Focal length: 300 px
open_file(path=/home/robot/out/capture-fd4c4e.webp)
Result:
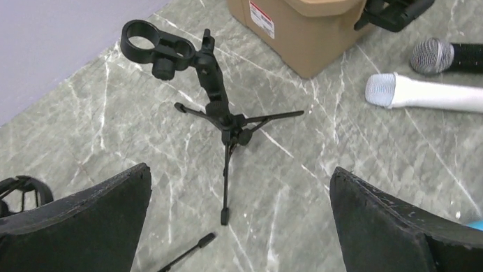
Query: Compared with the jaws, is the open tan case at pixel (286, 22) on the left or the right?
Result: The answer is right.
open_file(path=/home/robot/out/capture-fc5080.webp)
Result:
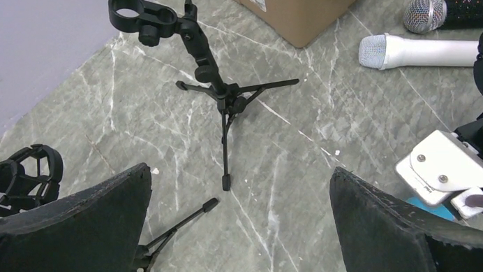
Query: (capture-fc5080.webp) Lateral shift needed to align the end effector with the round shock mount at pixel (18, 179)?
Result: Best guess: 0.194 metres left.
